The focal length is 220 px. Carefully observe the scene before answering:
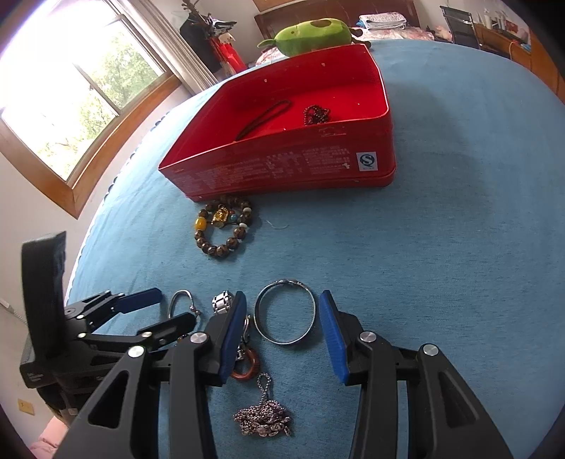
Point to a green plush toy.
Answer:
(314, 34)

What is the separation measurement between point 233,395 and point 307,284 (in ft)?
0.36

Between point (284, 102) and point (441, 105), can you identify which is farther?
point (284, 102)

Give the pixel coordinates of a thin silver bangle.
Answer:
[285, 319]

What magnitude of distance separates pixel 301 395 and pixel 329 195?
16.3 cm

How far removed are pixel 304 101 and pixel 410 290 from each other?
30.1 cm

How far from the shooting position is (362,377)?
0.06 m

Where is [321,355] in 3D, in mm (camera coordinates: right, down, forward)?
(27, 78, 131)

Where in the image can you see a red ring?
(245, 369)

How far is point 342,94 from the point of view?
0.847 ft

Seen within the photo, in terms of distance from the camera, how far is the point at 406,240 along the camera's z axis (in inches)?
5.53

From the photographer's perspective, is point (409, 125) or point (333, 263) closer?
point (333, 263)

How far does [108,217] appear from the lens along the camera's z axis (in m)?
0.44

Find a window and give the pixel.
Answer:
(71, 88)

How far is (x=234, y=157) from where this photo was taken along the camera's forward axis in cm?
17.7

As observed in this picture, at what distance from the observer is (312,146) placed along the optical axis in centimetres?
14.9

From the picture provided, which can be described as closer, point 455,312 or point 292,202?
point 455,312

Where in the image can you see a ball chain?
(263, 420)

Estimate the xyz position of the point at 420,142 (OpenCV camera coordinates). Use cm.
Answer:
(13.9, -9.9, 17.0)

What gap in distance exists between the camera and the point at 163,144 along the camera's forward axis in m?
0.48

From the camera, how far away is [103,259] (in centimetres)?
34.3

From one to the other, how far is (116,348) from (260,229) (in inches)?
6.25

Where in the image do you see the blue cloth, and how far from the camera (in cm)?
(459, 247), 11.9 cm
